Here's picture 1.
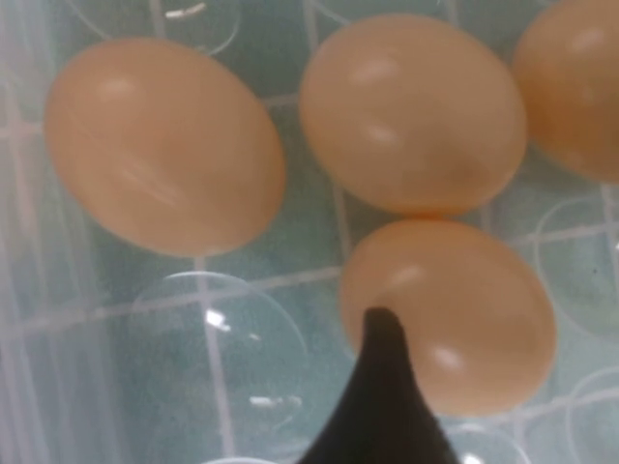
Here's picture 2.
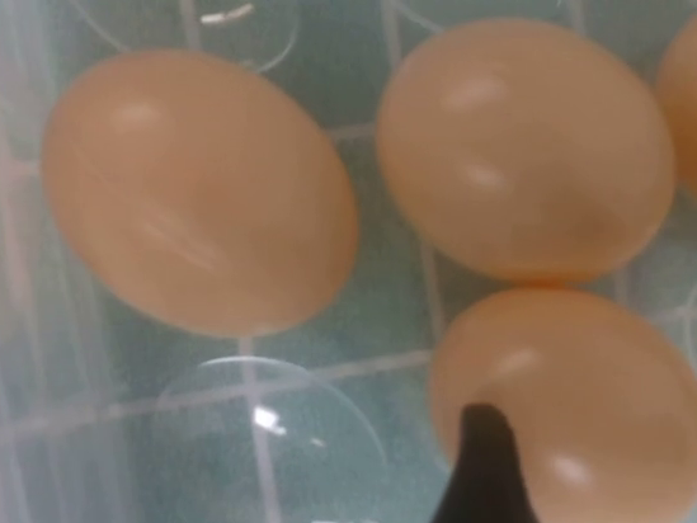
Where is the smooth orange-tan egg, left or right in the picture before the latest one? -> left
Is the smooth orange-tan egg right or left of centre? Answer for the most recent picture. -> left
